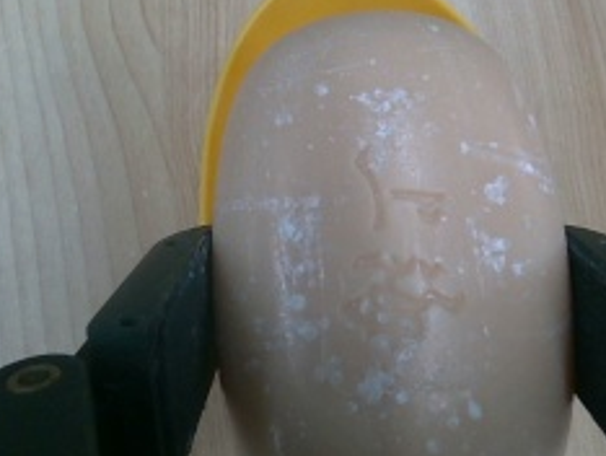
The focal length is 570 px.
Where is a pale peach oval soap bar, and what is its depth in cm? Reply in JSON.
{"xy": [392, 294], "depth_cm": 6.7}
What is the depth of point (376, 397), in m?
0.067
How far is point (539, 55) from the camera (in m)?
0.180
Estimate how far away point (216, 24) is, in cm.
17.7
